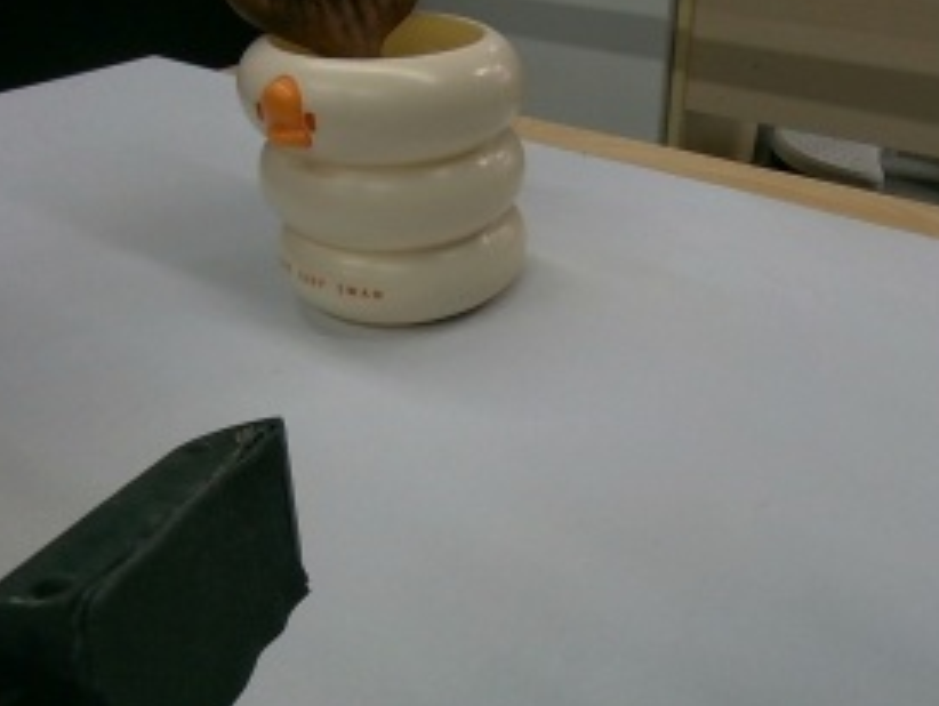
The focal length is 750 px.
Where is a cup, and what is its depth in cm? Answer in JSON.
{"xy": [392, 176], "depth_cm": 25.7}
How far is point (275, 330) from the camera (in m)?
0.293
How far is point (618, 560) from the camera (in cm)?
20.7
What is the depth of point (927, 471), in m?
0.238
